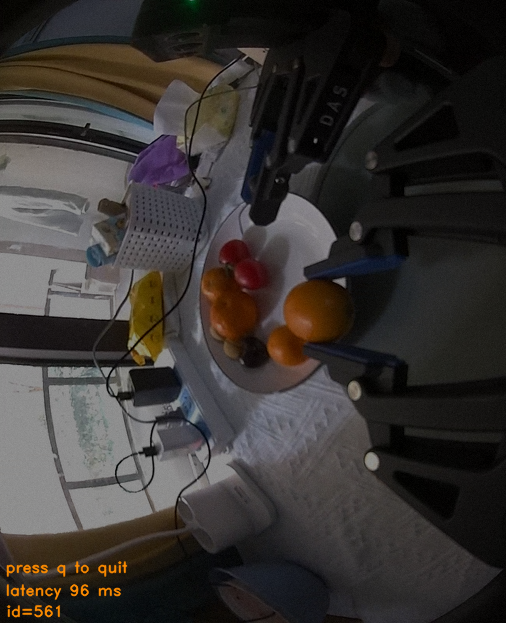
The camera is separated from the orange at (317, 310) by 0.104 metres.
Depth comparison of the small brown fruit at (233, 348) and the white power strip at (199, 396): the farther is the white power strip.
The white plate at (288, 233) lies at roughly 0.204 metres from the camera.
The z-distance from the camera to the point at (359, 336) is 0.161 metres.
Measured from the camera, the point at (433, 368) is 0.118 metres away.
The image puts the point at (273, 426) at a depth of 0.217 metres.
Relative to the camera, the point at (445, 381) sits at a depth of 0.111 metres.
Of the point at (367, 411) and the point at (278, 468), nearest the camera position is the point at (367, 411).
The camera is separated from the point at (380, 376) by 0.071 metres.
